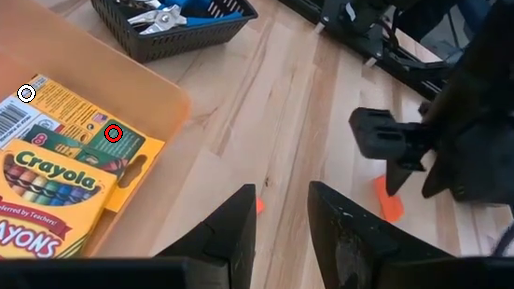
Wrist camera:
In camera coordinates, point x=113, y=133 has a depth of 250 millimeters.
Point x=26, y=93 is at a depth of 236 millimeters.
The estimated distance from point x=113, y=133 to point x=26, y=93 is 71 millimeters.
